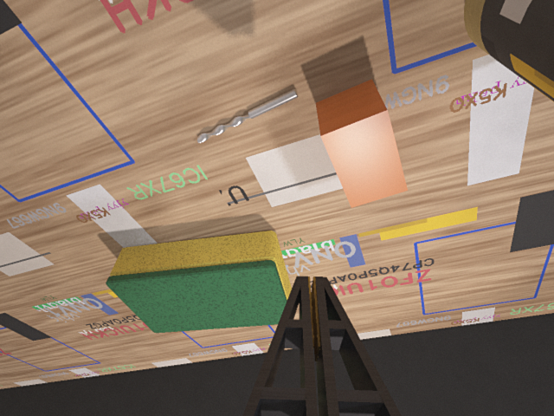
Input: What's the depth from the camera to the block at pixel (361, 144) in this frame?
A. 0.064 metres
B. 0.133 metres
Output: B. 0.133 metres
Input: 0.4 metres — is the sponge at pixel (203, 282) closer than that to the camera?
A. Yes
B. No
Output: A. Yes
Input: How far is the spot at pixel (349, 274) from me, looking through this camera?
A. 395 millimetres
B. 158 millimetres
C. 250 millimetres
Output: C. 250 millimetres
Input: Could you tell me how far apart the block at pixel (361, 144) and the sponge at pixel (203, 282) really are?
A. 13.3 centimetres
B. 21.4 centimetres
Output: A. 13.3 centimetres
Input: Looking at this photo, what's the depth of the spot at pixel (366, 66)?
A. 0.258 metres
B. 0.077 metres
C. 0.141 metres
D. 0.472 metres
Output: C. 0.141 metres
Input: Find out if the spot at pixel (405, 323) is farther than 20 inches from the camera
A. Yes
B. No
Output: B. No
